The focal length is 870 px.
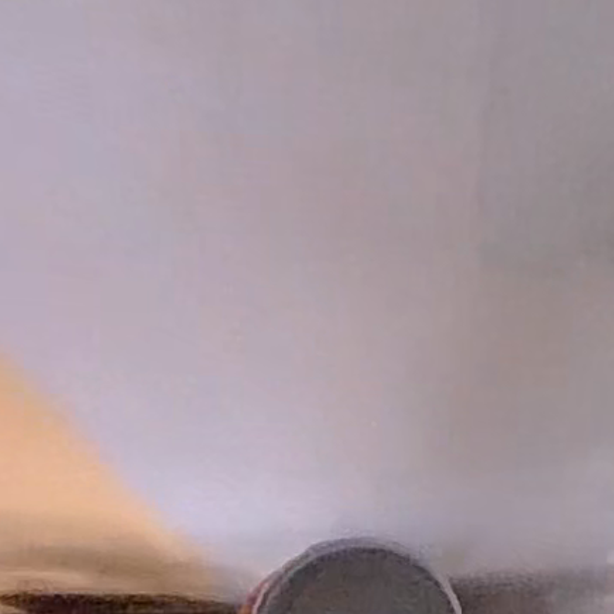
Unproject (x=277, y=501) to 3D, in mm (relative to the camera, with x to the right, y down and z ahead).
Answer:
(-53, 343, 1492)

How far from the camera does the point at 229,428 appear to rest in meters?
1.470

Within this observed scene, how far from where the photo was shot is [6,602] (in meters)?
1.739

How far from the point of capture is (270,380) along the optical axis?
144.1cm

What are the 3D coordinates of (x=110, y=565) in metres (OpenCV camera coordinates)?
(-0.393, 0.516, 1.685)

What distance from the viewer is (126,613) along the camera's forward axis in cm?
171.4

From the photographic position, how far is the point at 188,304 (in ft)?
4.473

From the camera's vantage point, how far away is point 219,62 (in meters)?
1.154

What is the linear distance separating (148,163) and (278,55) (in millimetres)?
216

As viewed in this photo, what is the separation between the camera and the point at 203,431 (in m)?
1.468

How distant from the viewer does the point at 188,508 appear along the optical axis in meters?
1.456

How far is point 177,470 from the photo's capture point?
1470 mm

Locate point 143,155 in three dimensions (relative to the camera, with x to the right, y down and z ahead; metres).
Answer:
(-0.210, -0.184, 1.203)

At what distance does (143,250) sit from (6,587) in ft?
2.716
